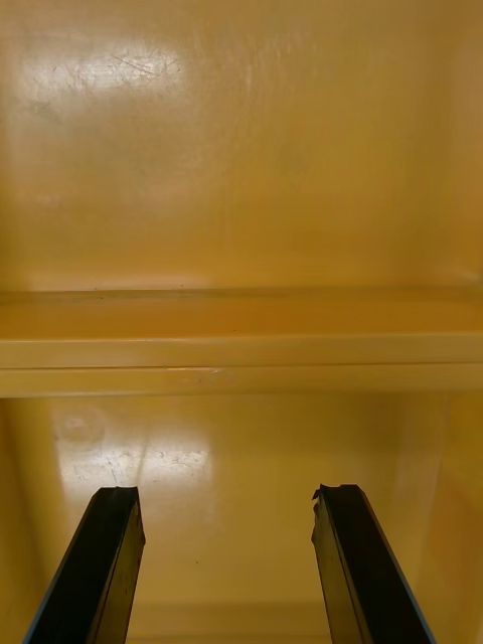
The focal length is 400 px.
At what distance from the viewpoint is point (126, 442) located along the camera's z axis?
0.894ft

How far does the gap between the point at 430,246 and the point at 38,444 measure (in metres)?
0.286

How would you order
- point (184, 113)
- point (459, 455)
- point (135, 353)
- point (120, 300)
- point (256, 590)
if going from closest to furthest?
point (135, 353) < point (184, 113) < point (120, 300) < point (459, 455) < point (256, 590)

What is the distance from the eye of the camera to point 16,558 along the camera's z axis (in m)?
0.289

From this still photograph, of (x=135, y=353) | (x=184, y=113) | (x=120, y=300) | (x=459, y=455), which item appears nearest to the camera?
(x=135, y=353)

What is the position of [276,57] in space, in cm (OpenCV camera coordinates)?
(2.3, -13.1, 20.1)

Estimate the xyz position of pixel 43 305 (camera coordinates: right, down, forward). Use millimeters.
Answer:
(-107, -4, 224)

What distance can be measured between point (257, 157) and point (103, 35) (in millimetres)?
98

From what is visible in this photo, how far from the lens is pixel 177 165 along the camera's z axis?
218mm

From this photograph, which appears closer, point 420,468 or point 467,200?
point 467,200

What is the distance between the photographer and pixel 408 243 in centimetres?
23.0

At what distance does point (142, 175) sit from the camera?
219 mm

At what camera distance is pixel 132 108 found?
20.9 centimetres

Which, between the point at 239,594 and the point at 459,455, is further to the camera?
the point at 239,594

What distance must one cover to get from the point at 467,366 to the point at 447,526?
163 mm

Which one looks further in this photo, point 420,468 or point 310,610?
point 310,610

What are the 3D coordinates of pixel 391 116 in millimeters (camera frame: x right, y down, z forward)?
(85, -105, 209)

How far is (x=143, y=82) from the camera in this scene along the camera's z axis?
0.672ft

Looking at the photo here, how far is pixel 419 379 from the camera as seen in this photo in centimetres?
18.6

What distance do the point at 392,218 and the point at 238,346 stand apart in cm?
12.1

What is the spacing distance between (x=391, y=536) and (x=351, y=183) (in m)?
0.260

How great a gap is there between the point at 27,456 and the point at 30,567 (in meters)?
0.099

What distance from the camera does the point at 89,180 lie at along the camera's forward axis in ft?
0.723
